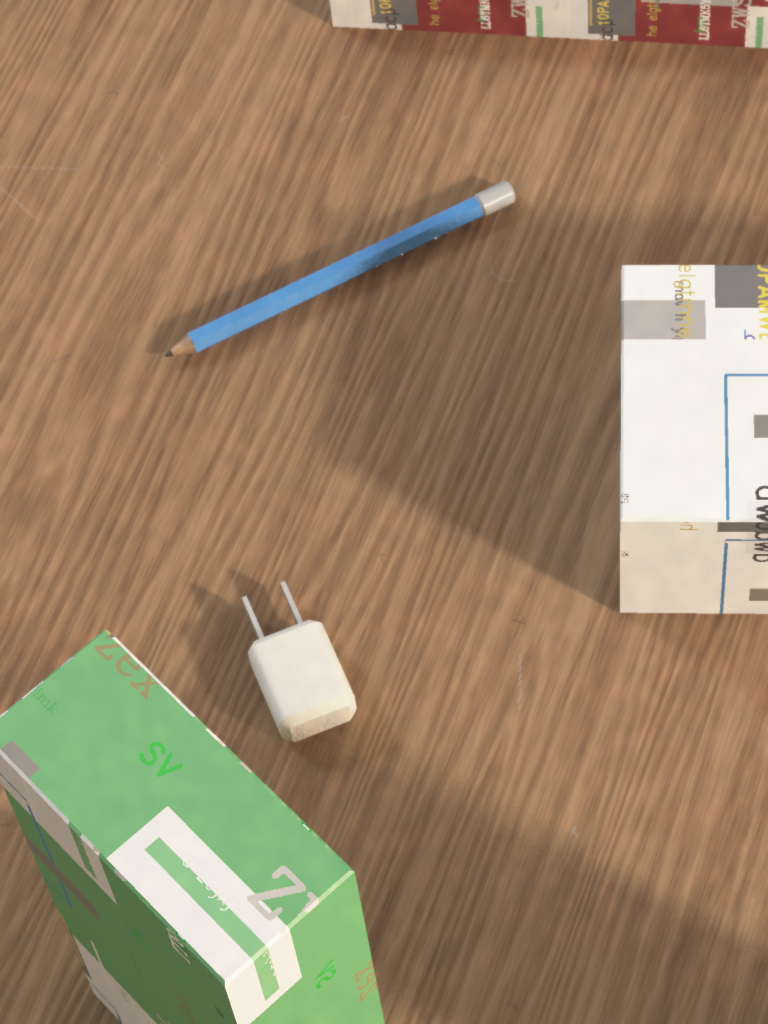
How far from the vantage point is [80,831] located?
0.657 metres

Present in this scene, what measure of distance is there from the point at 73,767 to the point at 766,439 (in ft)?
0.865

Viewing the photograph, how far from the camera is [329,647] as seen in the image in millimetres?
859

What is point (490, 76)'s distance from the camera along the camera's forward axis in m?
0.983

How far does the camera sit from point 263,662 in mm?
857

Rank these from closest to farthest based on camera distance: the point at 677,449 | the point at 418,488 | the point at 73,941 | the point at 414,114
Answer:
the point at 73,941, the point at 677,449, the point at 418,488, the point at 414,114

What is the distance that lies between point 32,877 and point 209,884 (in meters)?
0.207

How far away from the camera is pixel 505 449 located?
0.907m

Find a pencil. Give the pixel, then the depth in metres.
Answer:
(345,269), 0.938 metres

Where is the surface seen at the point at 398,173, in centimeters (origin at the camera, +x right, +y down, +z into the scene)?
(0.5, -11.5, 96.5)

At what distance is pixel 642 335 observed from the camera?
0.856 metres

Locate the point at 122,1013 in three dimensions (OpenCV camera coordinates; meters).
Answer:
(-0.074, 0.141, 0.802)

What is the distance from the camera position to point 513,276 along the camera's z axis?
941 mm

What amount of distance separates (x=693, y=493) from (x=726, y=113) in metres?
0.193

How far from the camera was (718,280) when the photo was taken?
86.4 cm

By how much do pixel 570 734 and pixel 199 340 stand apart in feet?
0.603

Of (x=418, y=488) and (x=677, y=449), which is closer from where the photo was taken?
(x=677, y=449)

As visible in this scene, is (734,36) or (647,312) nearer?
(647,312)
